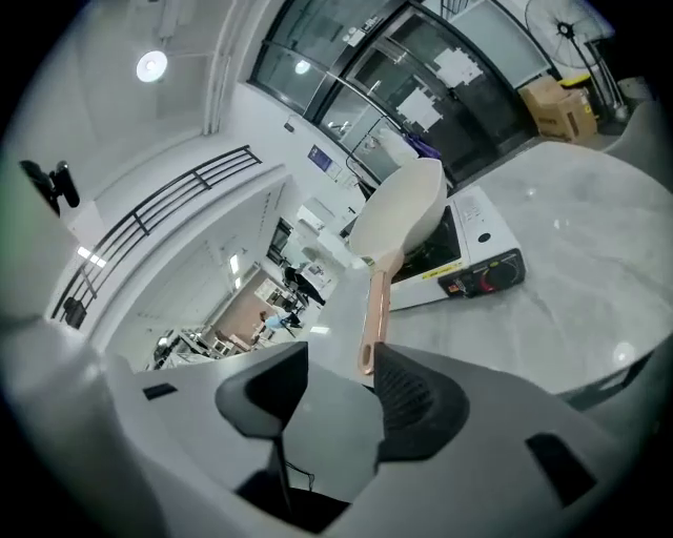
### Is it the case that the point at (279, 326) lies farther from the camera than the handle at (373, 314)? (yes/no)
yes

